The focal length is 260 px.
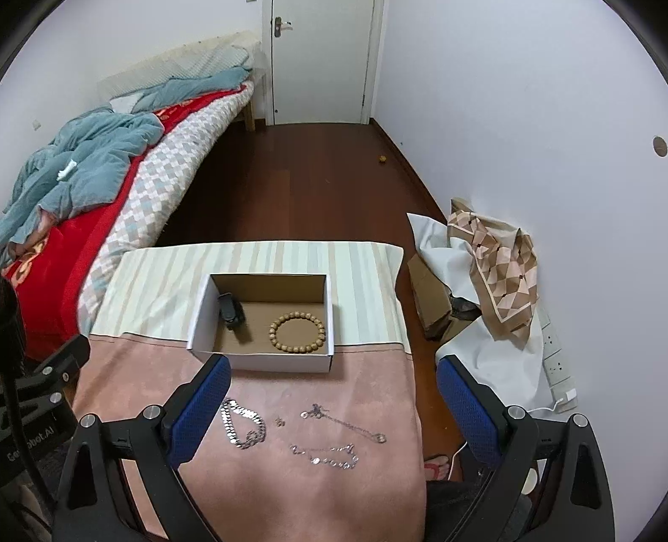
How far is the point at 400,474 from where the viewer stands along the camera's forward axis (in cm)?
25.2

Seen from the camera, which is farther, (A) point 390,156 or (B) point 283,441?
(A) point 390,156

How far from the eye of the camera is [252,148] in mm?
1719

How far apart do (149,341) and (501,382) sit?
822 millimetres

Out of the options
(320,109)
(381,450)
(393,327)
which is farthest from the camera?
(320,109)

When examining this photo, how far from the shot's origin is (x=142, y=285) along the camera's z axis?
0.406 metres

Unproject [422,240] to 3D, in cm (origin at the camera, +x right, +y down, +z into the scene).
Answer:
(30.8, -10.9, 86.8)

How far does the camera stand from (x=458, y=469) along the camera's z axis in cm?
55.4

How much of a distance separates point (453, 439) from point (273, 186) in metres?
1.442

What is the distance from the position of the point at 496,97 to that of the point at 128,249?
47.58 inches

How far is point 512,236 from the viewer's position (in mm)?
683

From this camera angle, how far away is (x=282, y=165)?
5.078 feet

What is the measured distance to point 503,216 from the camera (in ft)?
2.482

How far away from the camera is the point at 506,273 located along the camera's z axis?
0.639 metres

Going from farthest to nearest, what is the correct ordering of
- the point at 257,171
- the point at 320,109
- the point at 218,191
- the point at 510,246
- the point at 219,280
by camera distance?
1. the point at 320,109
2. the point at 257,171
3. the point at 218,191
4. the point at 510,246
5. the point at 219,280

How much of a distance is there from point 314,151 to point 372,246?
1454 mm

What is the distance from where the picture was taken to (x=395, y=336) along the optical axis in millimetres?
382

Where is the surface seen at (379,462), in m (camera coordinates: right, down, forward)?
(0.059, 0.244, 0.263)

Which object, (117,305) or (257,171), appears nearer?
(117,305)

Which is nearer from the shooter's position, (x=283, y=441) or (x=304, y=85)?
(x=283, y=441)

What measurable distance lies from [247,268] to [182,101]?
5.345 ft

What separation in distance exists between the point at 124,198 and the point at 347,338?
68.7 centimetres

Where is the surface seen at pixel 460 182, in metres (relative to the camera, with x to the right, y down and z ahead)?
(0.553, -0.397, 1.009)
